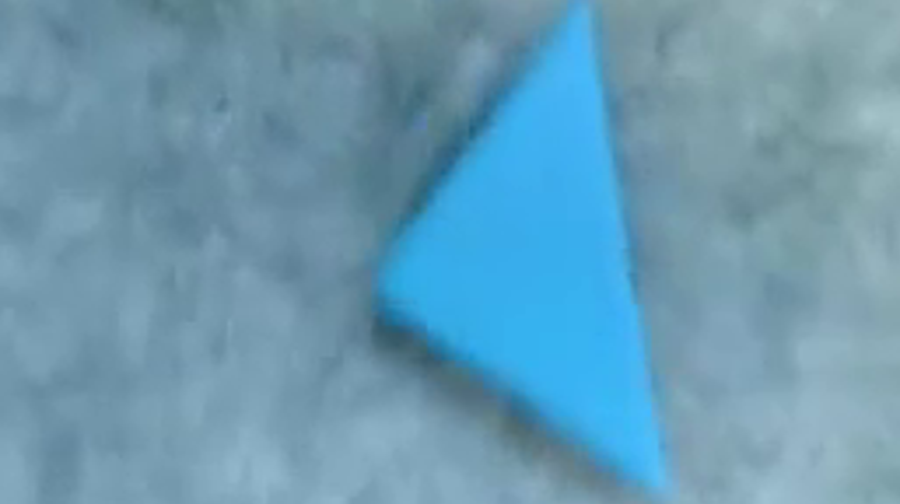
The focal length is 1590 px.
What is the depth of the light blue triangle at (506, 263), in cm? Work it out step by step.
Physical span ≈ 2.7 cm
Edges: (376, 285), (628, 243)
Apparent span = √((628 − 376)² + (285 − 243)²) = 255 px
Distance = focal length × physical span ÷ apparent span = 1590 × 2.7 ÷ 255 = 16.8 cm
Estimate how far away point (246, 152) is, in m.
0.173
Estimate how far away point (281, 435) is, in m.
0.172
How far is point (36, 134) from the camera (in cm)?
17.2
